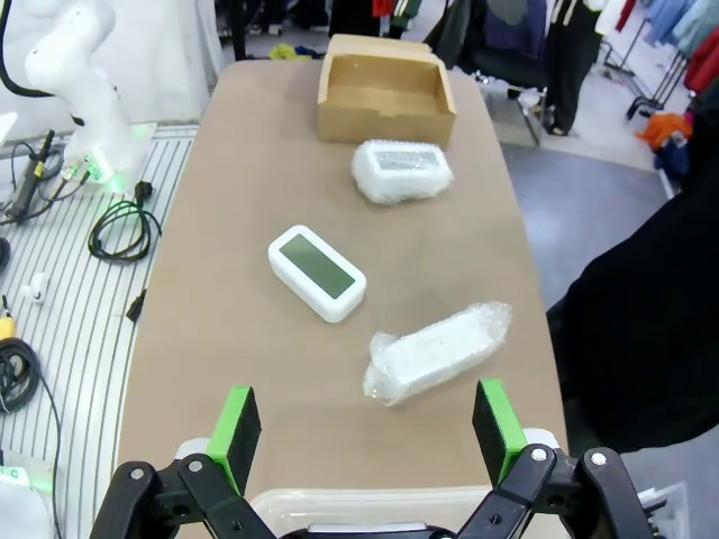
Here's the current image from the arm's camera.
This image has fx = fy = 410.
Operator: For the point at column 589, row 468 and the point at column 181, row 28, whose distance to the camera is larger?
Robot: Out of the point at column 589, row 468 and the point at column 181, row 28, the one further from the camera is the point at column 181, row 28.
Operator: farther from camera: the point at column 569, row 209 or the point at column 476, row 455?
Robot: Of the point at column 569, row 209 and the point at column 476, row 455, the more distant from the viewpoint is the point at column 569, row 209.
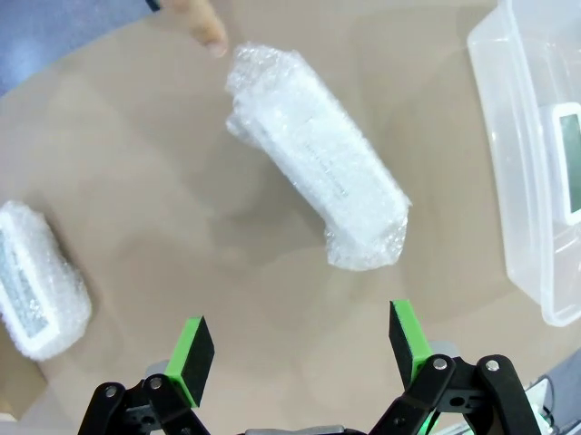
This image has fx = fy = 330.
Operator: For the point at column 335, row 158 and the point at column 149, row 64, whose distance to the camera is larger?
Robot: Out of the point at column 335, row 158 and the point at column 149, row 64, the one further from the camera is the point at column 149, row 64.
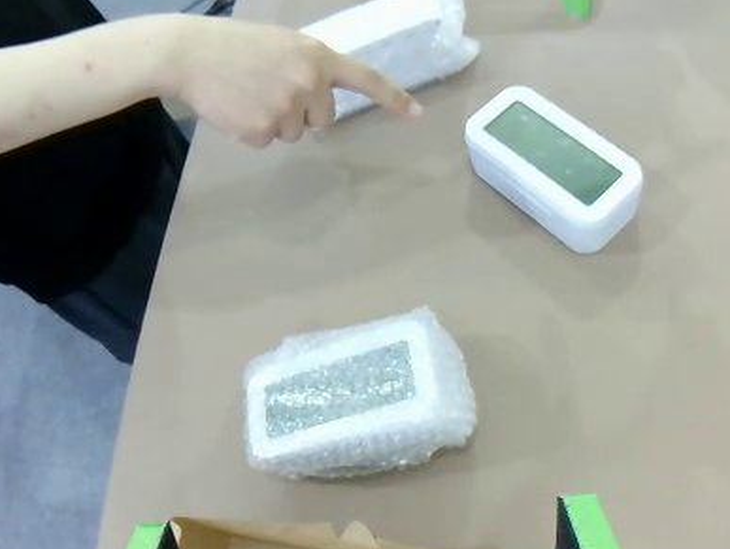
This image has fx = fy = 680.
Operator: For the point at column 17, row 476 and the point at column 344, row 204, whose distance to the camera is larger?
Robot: Out of the point at column 17, row 476 and the point at column 344, row 204, the one further from the camera is the point at column 17, row 476.
